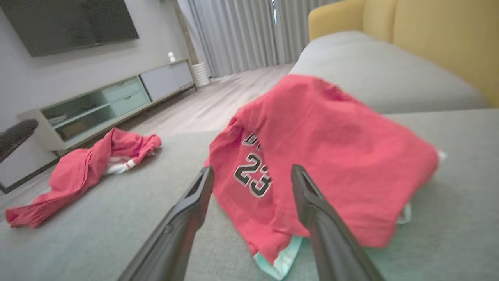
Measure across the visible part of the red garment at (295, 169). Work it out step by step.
True span ~ 15.7 cm
Opposite edges: (228, 125), (393, 233)
Apparent span = sqrt((393 - 228)**2 + (233 - 125)**2) = 197 px
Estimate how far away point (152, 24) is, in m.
2.63
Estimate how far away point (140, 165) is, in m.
0.37
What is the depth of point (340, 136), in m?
0.17
